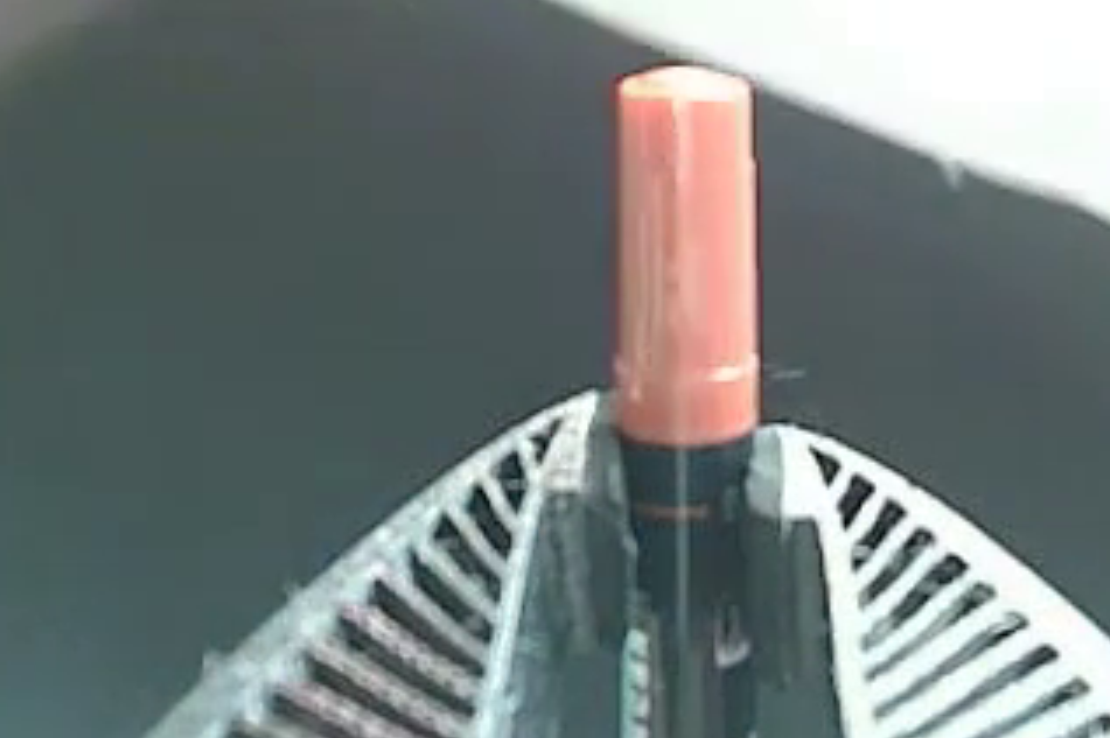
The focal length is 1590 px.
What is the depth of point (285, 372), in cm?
56.1
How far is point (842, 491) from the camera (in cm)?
11.6
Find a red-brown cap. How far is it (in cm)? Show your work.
Position in the image: (688, 232)
Edge pixels: (686, 68), (686, 445)
Size in pixels = 445 - 68 = 377 px
Physical size ≈ 3.0 cm
Depth = focal length · physical size / size in pixels = 1590 · 3.0 / 377 = 12.7 cm
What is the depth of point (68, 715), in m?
0.463
